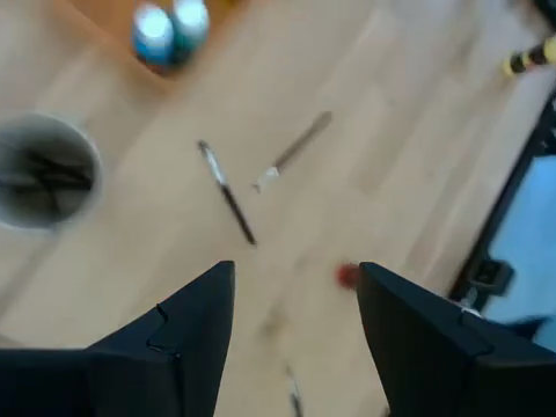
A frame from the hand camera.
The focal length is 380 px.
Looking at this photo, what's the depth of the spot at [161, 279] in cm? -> 40.5 cm from the camera.
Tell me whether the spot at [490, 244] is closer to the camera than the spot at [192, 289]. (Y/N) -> N.
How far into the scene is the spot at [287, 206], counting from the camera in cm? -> Depth: 46.2 cm.
